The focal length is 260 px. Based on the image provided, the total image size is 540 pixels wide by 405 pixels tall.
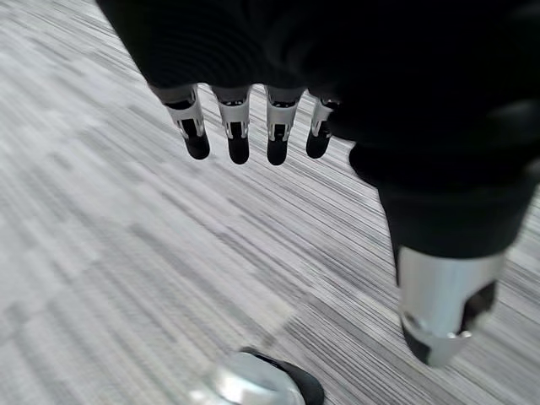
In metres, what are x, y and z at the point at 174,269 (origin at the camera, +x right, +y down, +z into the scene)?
(-0.243, 0.125, 0.632)

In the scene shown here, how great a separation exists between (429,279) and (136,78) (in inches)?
48.18

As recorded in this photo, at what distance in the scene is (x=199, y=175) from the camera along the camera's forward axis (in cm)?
76.5

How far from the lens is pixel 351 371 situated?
509 mm

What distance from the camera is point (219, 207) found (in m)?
0.708

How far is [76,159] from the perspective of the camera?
0.833 meters

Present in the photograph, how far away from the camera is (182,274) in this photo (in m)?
0.625

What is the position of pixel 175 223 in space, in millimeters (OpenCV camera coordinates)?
(-263, 15, 695)

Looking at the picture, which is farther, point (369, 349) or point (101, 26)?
point (101, 26)

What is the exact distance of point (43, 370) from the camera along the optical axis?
54.3 centimetres

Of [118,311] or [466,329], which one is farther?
[118,311]

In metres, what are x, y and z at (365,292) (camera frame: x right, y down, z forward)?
(0.196, 0.163, 0.576)

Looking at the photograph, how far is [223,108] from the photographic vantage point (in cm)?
14.6

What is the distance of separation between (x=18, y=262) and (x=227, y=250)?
538mm

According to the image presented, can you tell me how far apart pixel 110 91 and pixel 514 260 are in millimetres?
1330

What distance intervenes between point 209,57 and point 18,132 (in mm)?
1249

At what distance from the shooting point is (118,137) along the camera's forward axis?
86.4 centimetres

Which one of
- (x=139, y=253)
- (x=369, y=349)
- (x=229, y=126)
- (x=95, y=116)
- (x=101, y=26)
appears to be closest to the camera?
(x=229, y=126)

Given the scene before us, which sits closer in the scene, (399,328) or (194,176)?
(399,328)

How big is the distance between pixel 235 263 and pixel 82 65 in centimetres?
109.9

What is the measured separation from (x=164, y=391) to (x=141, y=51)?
0.613 meters

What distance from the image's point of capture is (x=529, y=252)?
1.937 ft

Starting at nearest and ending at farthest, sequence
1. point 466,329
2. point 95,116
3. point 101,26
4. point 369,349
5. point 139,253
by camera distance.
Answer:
1. point 466,329
2. point 369,349
3. point 139,253
4. point 95,116
5. point 101,26
